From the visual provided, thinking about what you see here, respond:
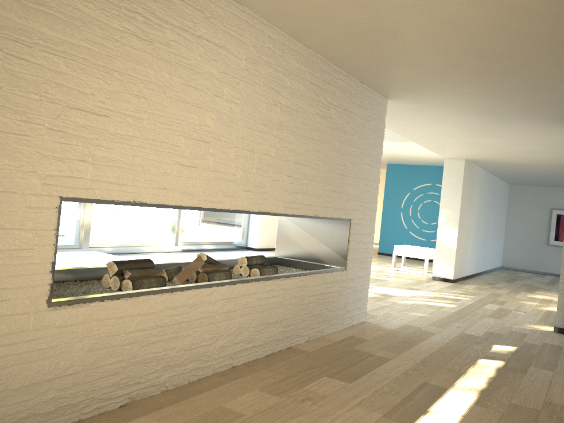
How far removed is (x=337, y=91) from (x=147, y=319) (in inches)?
84.6

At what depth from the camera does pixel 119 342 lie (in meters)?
2.16

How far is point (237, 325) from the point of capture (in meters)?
2.86

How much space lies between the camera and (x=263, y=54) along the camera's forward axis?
284 cm

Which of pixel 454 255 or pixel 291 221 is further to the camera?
pixel 454 255

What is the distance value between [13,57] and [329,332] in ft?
9.55

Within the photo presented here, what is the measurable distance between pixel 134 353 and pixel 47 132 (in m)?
1.02

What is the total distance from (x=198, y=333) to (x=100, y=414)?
616 mm

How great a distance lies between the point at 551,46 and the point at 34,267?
9.16 ft

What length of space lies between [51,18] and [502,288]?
764 centimetres

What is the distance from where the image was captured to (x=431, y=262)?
1150 centimetres

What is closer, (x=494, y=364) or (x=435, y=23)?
(x=435, y=23)

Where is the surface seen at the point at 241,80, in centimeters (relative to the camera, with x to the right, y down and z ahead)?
(-21, -70, 270)

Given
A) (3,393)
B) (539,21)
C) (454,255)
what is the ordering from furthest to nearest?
(454,255) → (539,21) → (3,393)

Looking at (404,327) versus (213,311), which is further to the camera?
(404,327)

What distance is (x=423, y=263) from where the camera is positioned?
1111 cm

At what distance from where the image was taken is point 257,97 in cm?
283

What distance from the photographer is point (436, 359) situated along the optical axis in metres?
3.48

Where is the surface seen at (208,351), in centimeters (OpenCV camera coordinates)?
(-38, 73, 267)

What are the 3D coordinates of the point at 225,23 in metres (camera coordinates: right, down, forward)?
(-0.29, -0.94, 2.54)

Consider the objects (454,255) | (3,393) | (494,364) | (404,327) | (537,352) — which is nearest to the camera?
(3,393)

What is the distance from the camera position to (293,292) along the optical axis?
11.0ft

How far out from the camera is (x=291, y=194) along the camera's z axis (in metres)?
3.22
